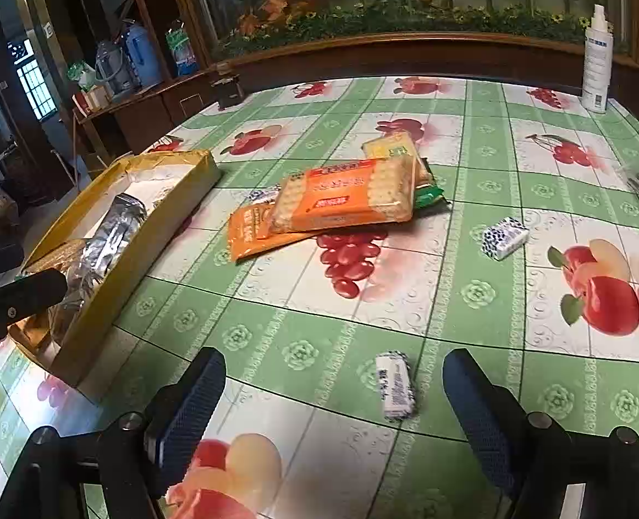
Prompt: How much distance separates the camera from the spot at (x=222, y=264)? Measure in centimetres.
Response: Somewhere near 27.5 cm.

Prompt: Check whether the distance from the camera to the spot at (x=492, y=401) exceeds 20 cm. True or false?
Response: False.

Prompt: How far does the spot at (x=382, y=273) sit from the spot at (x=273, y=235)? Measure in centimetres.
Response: Straight line: 9.4 cm.

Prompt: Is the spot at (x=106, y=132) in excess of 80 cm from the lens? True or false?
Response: True.

